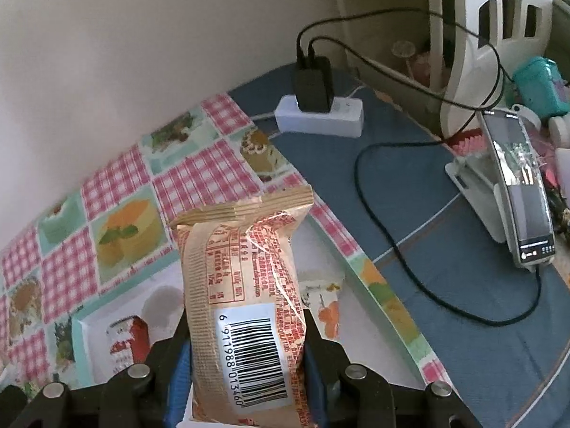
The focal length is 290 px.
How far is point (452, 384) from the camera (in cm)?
17.5
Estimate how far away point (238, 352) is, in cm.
9.0
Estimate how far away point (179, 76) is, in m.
0.423
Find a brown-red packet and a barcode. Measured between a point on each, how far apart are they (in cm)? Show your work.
Brown-red packet: at (239, 273), depth: about 9.3 cm
Barcode: at (252, 361), depth: about 8.9 cm
Difference in the image plane: about 2.9 cm
Depth difference = 9.3 - 8.9 = 0.4 cm
Straight-line distance = sqrt(difference in the image plane^2 + depth difference^2) = sqrt(2.9^2 + 0.4^2) = 2.9 cm
